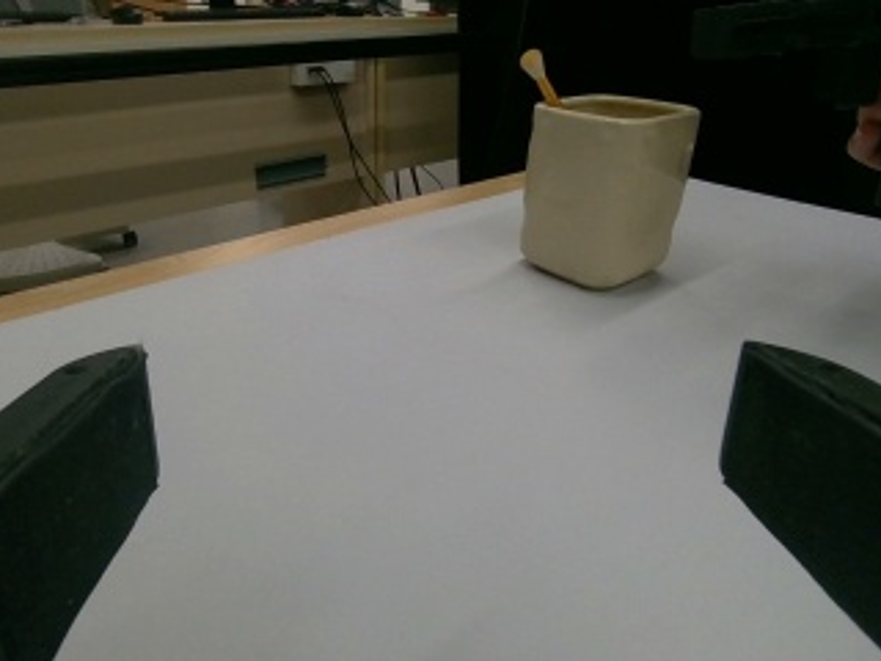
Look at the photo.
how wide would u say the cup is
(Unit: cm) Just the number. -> 9.9
